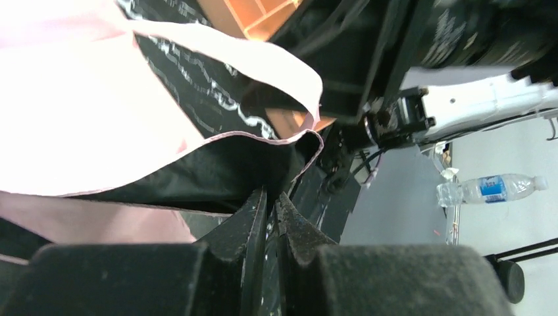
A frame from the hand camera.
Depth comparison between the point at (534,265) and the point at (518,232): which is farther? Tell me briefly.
It's the point at (518,232).
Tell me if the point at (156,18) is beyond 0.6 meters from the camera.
Nope
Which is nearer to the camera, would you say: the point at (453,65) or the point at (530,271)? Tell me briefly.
Looks like the point at (453,65).
